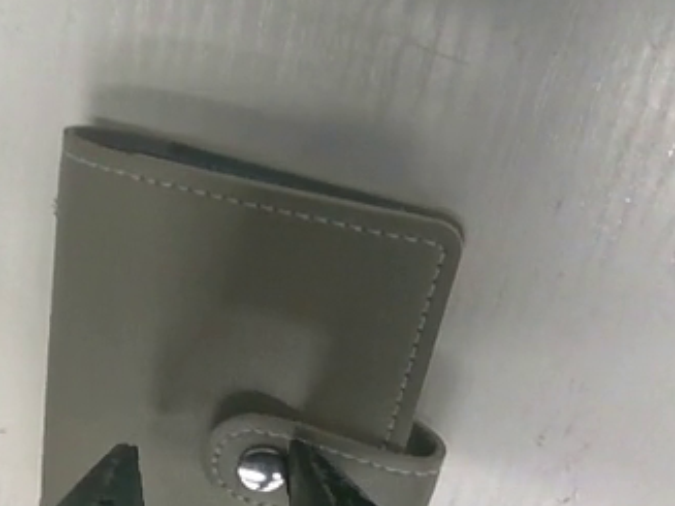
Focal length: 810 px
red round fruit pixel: not in frame
